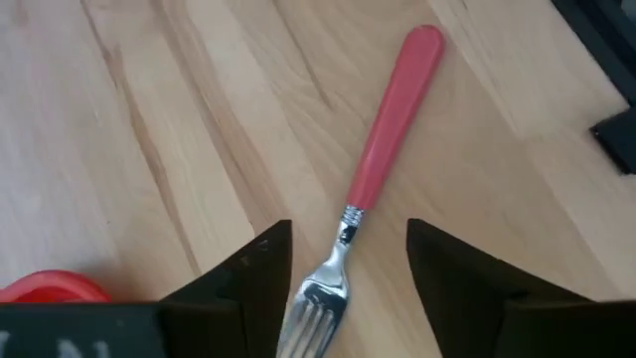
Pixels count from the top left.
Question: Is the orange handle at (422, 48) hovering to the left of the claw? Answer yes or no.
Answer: No

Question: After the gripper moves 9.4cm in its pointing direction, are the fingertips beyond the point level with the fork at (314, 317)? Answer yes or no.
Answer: Yes

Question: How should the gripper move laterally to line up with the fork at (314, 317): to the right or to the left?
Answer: left

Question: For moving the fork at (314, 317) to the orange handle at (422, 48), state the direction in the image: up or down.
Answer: up

